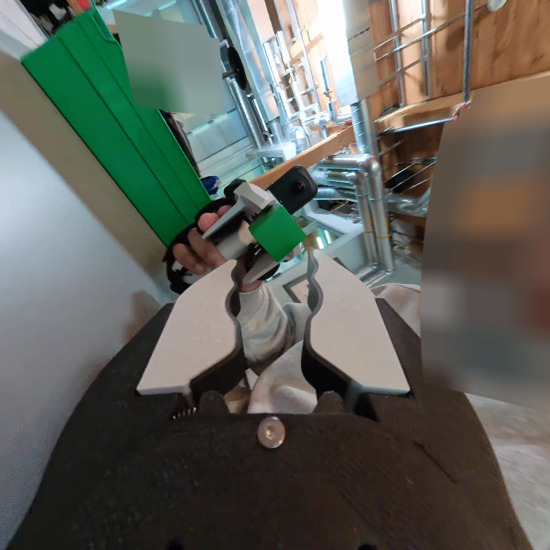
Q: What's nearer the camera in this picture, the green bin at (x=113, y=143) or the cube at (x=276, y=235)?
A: the cube
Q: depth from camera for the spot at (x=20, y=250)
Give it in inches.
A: about 4.8 inches
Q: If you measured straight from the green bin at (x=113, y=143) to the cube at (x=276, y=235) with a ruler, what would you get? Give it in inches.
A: about 11.9 inches
